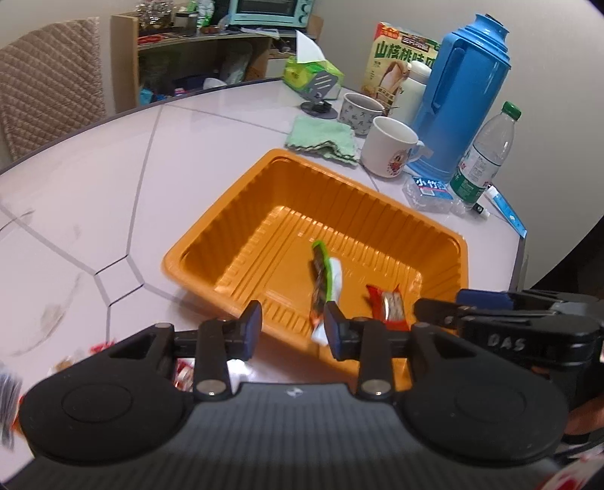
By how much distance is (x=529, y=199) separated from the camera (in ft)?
2.67

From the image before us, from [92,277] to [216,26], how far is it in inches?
44.90

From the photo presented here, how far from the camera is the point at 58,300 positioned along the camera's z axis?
218 mm

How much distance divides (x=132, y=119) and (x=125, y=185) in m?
0.21

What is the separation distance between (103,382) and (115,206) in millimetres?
331

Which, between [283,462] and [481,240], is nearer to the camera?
[283,462]

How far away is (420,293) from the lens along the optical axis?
1.062 ft

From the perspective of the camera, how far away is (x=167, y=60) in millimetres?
1055

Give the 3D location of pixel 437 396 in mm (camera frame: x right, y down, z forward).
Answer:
(33, 36, 51)

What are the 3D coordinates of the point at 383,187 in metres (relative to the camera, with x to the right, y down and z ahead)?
(0.150, -0.087, 0.455)

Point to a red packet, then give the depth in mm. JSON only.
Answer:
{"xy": [390, 307], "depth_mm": 267}

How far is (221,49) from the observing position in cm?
117.2

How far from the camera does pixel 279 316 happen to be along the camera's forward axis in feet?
0.89

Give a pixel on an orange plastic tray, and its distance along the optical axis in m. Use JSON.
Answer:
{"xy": [339, 199], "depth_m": 0.338}

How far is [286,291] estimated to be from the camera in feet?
0.95

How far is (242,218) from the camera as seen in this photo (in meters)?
0.30

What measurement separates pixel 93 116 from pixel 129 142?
701 mm

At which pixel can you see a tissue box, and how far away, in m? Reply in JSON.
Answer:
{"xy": [310, 74], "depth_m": 0.581}

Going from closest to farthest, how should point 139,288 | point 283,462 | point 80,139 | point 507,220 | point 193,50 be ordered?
point 283,462 < point 139,288 < point 80,139 < point 507,220 < point 193,50

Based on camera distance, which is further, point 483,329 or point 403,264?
point 403,264
